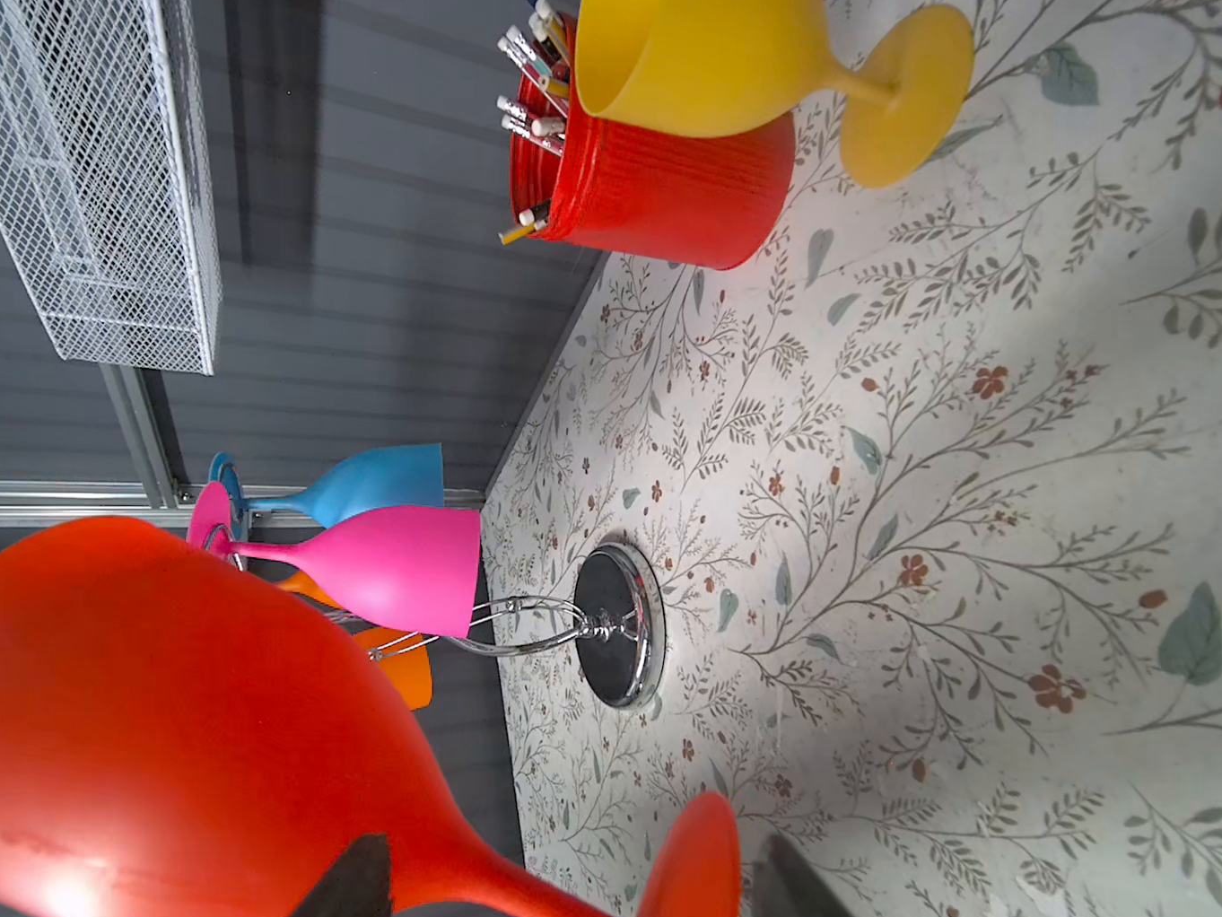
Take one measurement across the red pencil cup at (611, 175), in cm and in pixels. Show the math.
Physical size ≈ 18.1 cm
Opposite edges: (510, 164), (785, 195)
Size in pixels = √((785 - 510)² + (195 - 164)²) = 277 px
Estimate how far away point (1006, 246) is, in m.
0.266
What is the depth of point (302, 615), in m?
0.142
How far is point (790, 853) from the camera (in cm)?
8.6
